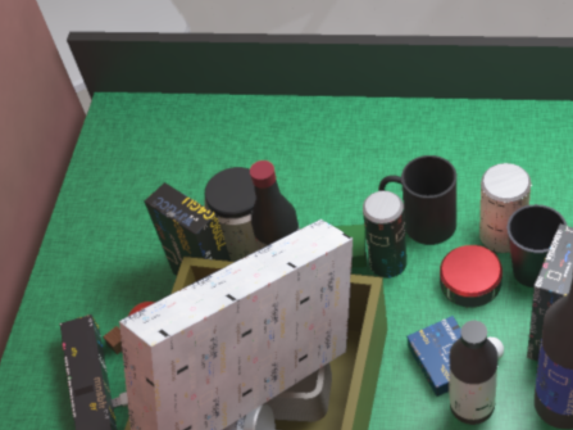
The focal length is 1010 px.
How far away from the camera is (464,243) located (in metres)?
1.410

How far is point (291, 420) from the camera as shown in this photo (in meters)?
1.275

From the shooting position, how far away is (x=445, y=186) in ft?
4.631

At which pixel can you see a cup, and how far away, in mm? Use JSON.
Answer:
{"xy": [533, 235], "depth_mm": 1349}

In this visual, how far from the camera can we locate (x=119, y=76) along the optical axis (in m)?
1.660

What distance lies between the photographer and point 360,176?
4.959 ft

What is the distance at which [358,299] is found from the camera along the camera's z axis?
50.37 inches

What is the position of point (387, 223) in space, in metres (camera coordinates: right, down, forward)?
(0.130, 0.011, 1.291)

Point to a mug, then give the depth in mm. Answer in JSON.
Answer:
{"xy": [422, 211], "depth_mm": 1358}

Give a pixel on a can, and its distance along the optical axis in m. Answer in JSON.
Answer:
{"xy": [471, 276], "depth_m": 1.332}

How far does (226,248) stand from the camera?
1344 mm

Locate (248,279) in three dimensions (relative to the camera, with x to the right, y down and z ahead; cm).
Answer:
(-4.1, 6.9, 108.2)

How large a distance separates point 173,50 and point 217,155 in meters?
0.178

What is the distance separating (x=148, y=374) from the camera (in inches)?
40.09
